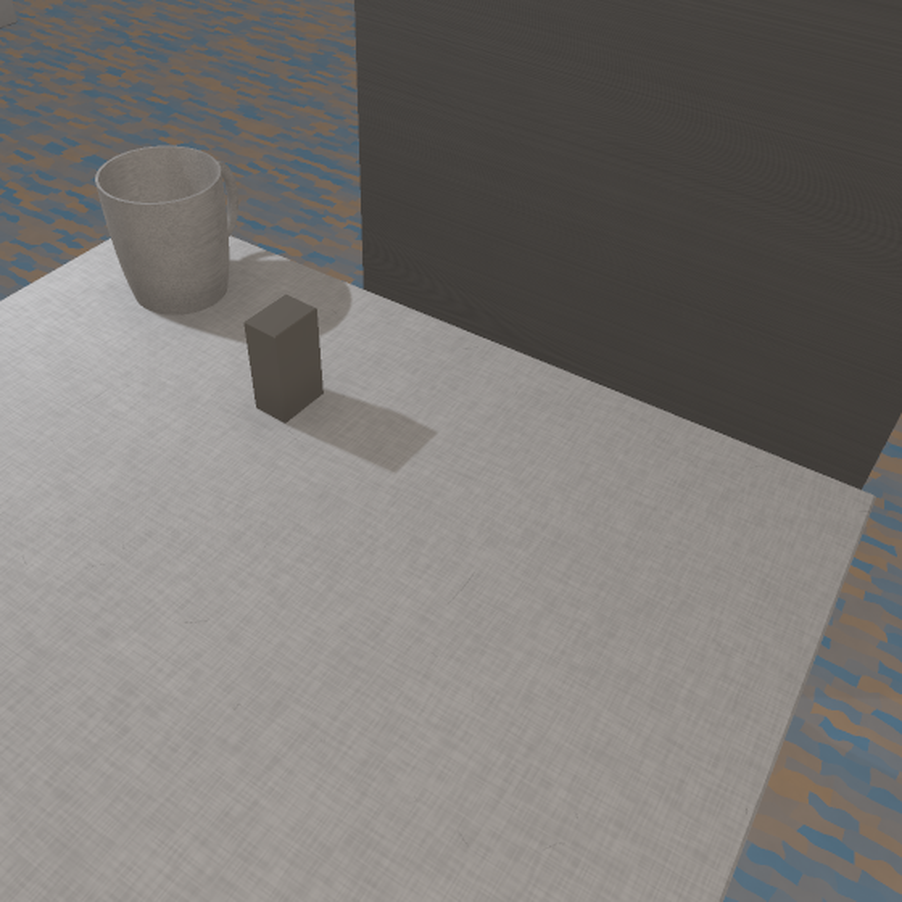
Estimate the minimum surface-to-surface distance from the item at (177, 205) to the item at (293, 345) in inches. 5 inches.
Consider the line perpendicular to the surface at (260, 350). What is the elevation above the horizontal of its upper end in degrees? 0°.
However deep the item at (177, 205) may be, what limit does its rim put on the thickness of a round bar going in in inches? 4 inches.
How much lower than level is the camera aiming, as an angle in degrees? 44°.
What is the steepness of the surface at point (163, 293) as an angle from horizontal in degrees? 82°.
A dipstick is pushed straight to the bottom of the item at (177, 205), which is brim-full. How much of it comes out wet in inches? 4 inches.
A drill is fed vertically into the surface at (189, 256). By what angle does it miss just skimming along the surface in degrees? 3°.
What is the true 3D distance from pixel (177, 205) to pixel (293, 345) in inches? 6 inches.
